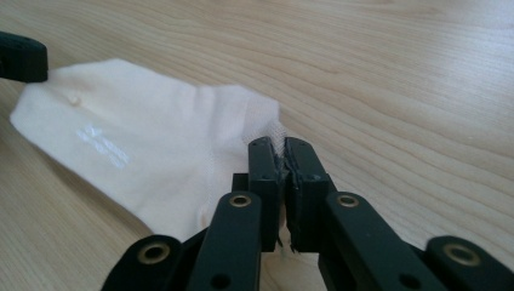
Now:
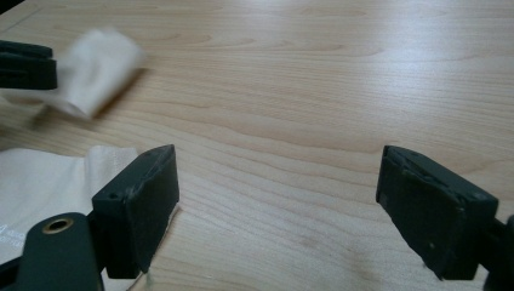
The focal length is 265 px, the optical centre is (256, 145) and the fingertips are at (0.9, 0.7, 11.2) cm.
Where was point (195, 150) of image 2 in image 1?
[323, 121]
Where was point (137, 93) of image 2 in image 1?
[251, 42]
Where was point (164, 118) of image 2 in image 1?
[284, 75]
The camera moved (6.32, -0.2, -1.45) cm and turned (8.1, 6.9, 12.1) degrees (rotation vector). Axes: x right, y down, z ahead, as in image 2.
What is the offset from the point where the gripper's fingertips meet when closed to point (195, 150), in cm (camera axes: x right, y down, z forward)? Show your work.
Match in image 1: (323, 121)
Lens distortion: small
Without the rotation = (323, 121) rotated by (-8.1, -6.9, -12.1) degrees = (287, 149)
Shift in x = 287 - 195 = 92 px
Pixels from centre = 287 - 256 = 31 px
Depth = (focal length * move right - pixels from centre * move ahead) / shift = (265 * 6.32 - 31 * (-1.45)) / 92 = (1674.8 - (-44.95)) / 92 = 1719.75 / 92 = 18.7 cm
Right of the camera = (x - centre x) * depth / focal length = (195 - 256) * 18.7 / 265 = -4.3 cm
Down from the camera = (y - centre y) * depth / focal length = (150 - 145) * 18.7 / 265 = 0.4 cm
From the fingertips = (right, down, depth) - fingertips = (-4.3, 0.4, 18.7) - (0.9, 0.7, 11.2) = (-5.2, -0.3, 7.5) cm
Between the fingers? no
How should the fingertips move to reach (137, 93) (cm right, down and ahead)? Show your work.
Match in image 1: (251, 42)
Lens distortion: small
Without the rotation = (251, 42) rotated by (-8.1, -6.9, -12.1) degrees = (203, 88)
Shift in x = 203 - 137 = 66 px
Pixels from centre = 203 - 256 = -53 px
Depth = (focal length * move right - pixels from centre * move ahead) / shift = (265 * 6.32 - (-53) * (-1.45)) / 66 = (1674.8 - 76.85) / 66 = 1597.95 / 66 = 24.2 cm
Right of the camera = (x - centre x) * depth / focal length = (137 - 256) * 24.2 / 265 = -10.9 cm
Down from the camera = (y - centre y) * depth / focal length = (93 - 145) * 24.2 / 265 = -4.7 cm
From the fingertips = (right, down, depth) - fingertips = (-10.9, -4.7, 24.2) - (0.9, 0.7, 11.2) = (-11.8, -5.4, 13.0) cm
Between the fingers? no
